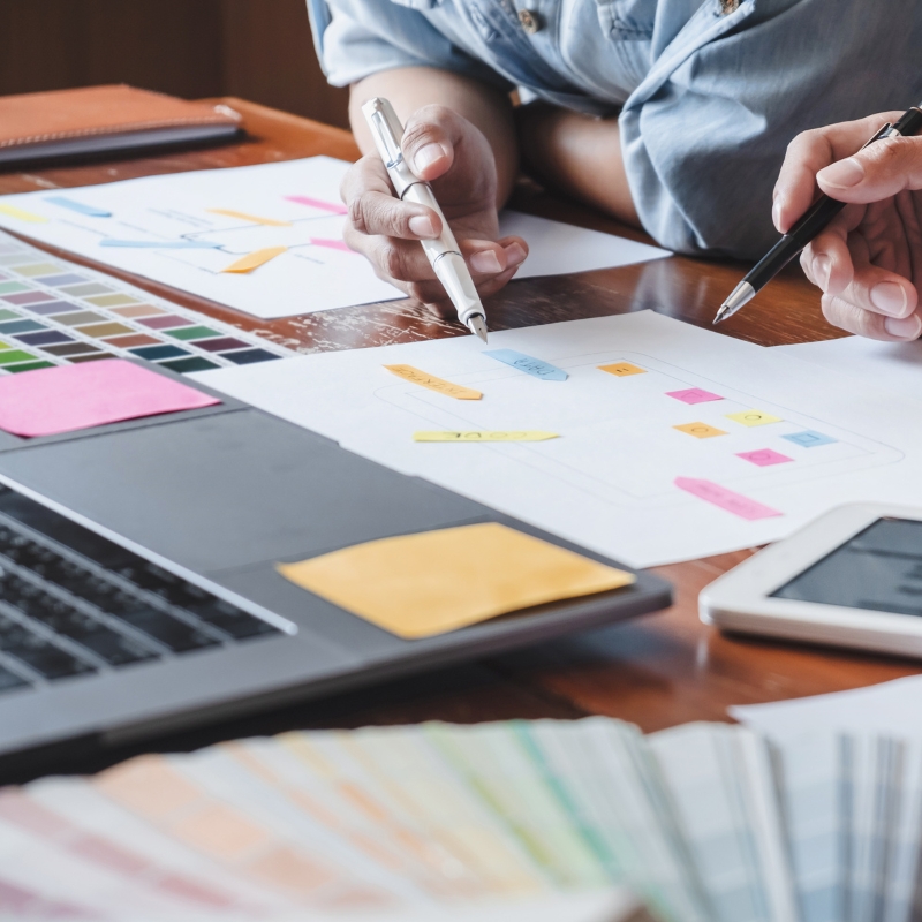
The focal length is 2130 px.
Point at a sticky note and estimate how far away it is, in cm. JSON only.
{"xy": [450, 577], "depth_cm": 58.4}
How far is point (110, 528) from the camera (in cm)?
60.4
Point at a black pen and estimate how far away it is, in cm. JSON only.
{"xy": [810, 223], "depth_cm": 82.1}
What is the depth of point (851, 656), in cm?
59.3
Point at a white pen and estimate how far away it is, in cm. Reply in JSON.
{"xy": [424, 196], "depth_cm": 86.0}
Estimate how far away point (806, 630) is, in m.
0.594
